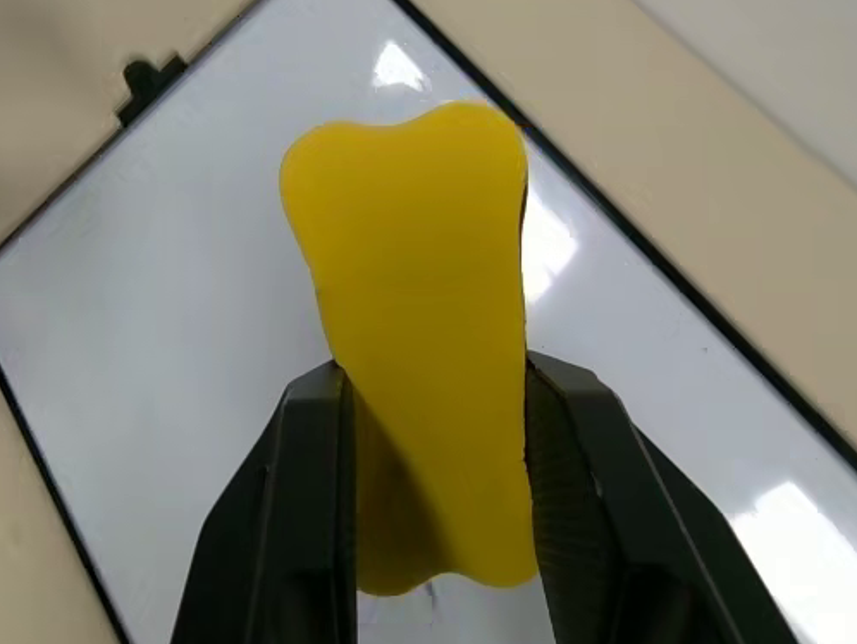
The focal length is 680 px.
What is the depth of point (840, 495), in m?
0.165
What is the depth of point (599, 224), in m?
0.193
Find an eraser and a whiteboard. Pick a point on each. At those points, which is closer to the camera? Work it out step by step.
Eraser: at (420, 321), depth ≈ 8.9 cm
Whiteboard: at (155, 371), depth ≈ 22.9 cm
Comparison: 8.9 < 22.9
Answer: eraser
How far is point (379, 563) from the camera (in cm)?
9.7
